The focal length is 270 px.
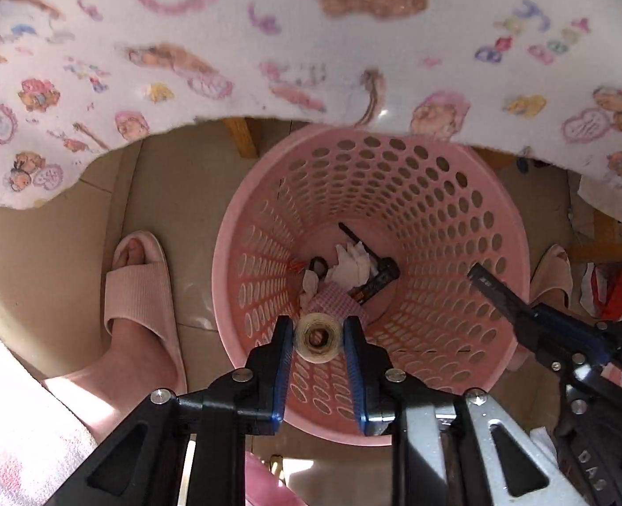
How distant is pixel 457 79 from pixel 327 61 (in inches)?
1.73

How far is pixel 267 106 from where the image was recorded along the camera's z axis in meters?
0.102

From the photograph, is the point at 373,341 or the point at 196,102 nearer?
the point at 196,102

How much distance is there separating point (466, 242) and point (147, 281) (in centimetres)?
39.1

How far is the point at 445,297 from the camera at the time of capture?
279 mm

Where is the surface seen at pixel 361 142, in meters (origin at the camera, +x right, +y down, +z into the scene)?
(0.039, -0.086, 0.198)

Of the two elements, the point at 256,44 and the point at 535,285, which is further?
the point at 535,285

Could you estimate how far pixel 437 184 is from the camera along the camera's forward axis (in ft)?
0.747

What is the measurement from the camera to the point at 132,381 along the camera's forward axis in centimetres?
24.6

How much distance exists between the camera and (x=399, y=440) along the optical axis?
5.4 cm

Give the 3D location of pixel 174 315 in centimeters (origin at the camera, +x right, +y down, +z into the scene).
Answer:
(-20.1, 9.1, 35.6)

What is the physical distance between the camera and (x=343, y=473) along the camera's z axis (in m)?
0.364

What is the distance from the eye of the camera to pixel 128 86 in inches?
3.48

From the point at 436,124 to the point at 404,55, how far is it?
43mm

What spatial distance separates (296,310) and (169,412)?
0.301 meters

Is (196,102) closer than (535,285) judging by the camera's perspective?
Yes

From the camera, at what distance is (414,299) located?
34.1cm

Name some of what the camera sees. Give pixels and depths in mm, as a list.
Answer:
- small beige tape roll [316, 338]: 117 mm
- teddy-bear-print tablecloth [318, 46]: 56 mm
- pink perforated basket [472, 242]: 230 mm
